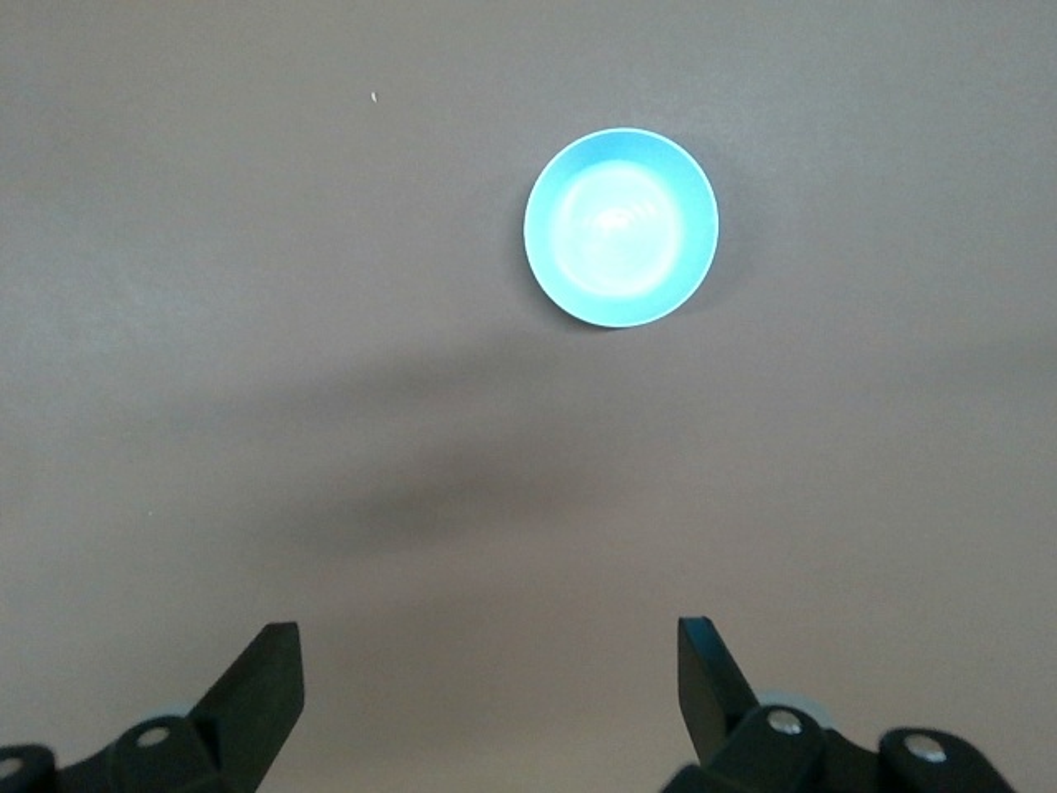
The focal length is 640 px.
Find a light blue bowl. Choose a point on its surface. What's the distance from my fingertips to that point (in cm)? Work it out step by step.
Where the fingertips would meet: pixel (490, 631), depth ≈ 16.4 cm
Light blue bowl: pixel (621, 215), depth ≈ 42.3 cm
Ahead = object depth − fingertip depth = 42.3 − 16.4 = 25.9 cm
Right of the fingertips ≈ 7.0 cm
Down from the fingertips ≈ -18.1 cm
Straight-line distance = √(ahead² + right² + down²) = √(25.9² + 7.0² + (-18.1)²) = 32.4 cm
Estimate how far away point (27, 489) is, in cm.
49.2
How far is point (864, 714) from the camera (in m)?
0.495
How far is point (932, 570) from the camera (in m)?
0.468
